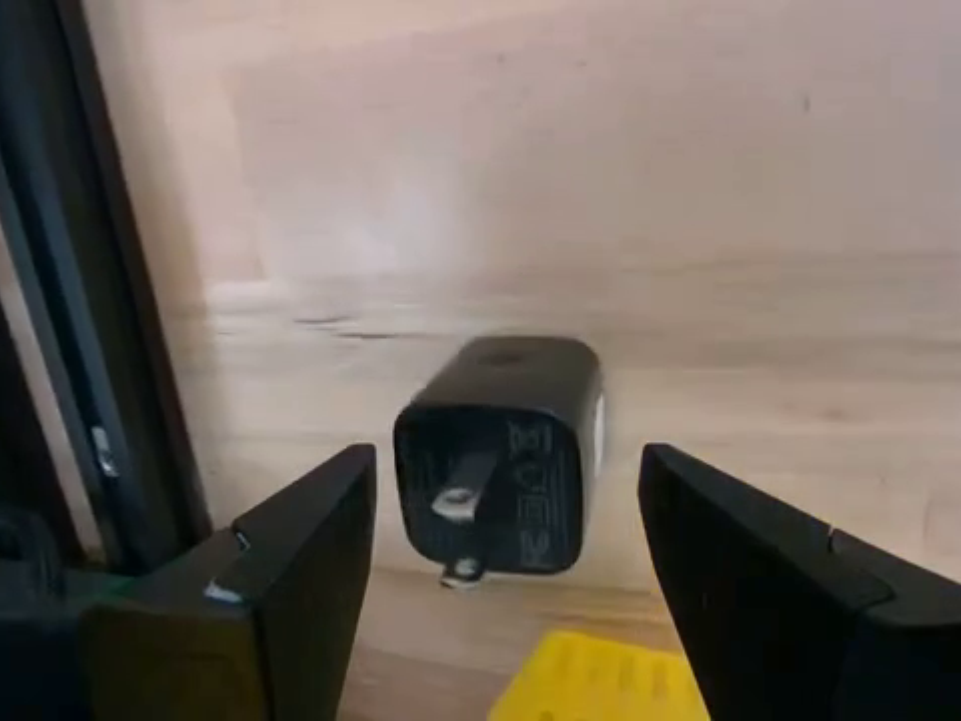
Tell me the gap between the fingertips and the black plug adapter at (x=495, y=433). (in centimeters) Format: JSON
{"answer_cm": 0.9}
